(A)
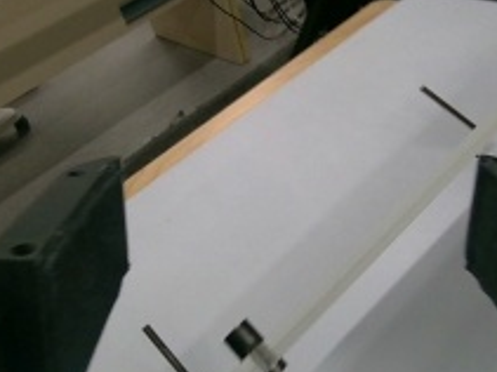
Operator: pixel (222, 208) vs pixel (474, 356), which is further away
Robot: Pixel (222, 208)
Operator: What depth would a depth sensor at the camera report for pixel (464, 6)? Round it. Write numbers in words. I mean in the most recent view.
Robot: Twenty-four inches
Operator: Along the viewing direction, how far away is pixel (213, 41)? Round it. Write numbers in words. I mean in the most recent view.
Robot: Seventy-four inches
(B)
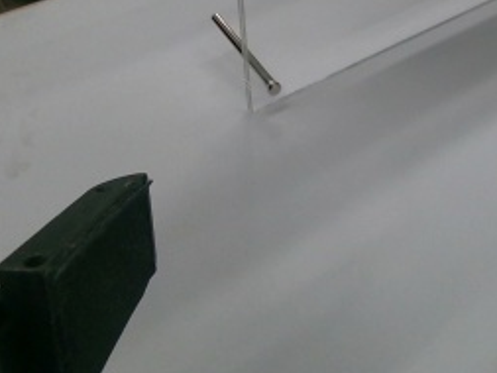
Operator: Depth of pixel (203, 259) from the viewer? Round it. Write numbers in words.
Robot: Seven inches
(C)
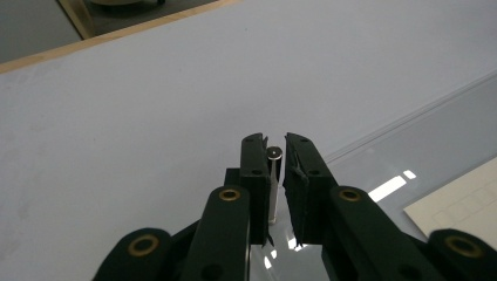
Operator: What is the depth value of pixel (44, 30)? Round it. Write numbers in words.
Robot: Forty inches
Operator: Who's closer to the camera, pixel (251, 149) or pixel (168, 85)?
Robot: Pixel (251, 149)
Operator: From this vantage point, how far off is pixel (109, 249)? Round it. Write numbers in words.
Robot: Five inches
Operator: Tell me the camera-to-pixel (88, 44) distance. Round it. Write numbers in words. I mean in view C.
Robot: Ten inches
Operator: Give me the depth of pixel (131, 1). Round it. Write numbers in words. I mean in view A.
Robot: Fifty-seven inches
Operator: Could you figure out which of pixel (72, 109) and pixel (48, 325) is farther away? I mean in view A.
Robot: Pixel (72, 109)
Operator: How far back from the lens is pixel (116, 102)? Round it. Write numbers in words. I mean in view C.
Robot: Eight inches
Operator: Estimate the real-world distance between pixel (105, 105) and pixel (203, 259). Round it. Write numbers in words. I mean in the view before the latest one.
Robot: Five inches
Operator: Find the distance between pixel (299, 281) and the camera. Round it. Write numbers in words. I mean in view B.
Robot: Seven inches
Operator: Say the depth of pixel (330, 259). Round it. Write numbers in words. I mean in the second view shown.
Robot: Seven inches
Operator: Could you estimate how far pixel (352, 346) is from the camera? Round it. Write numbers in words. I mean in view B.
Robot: Six inches
